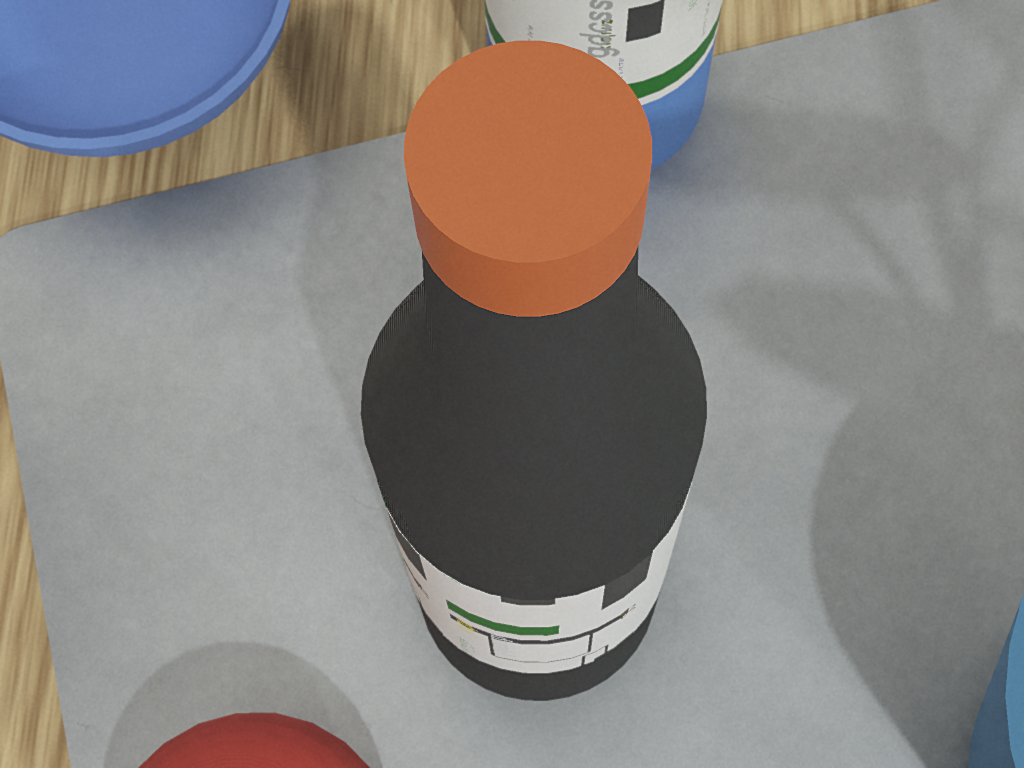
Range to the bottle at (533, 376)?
Approximately 9.1 in.
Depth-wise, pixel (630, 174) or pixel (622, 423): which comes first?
Pixel (630, 174).
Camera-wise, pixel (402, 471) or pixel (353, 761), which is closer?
Pixel (402, 471).
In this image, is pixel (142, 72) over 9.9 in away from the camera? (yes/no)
Yes.
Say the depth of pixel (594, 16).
Approximately 14.9 in.
